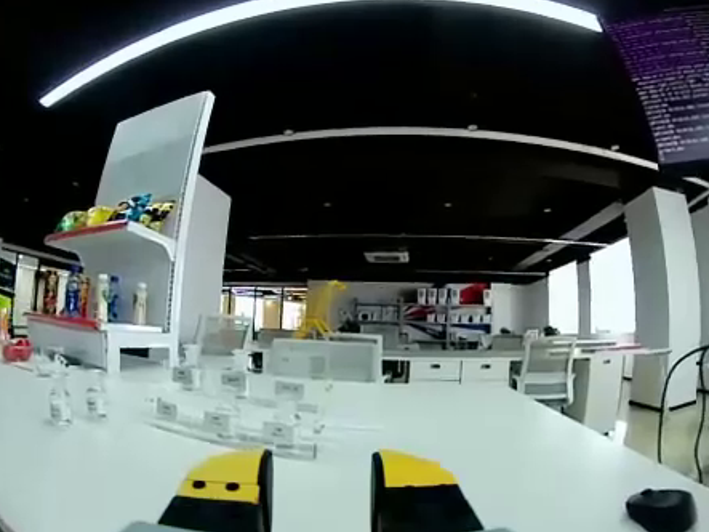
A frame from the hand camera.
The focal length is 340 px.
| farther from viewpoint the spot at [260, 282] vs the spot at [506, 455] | the spot at [260, 282] |
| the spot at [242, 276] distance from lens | 5533 millimeters |
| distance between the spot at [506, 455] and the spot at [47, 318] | 1580 millimeters |
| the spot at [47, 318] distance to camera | 932 millimeters |
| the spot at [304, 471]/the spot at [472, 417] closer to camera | the spot at [304, 471] |
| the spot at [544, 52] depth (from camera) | 1929 millimeters |
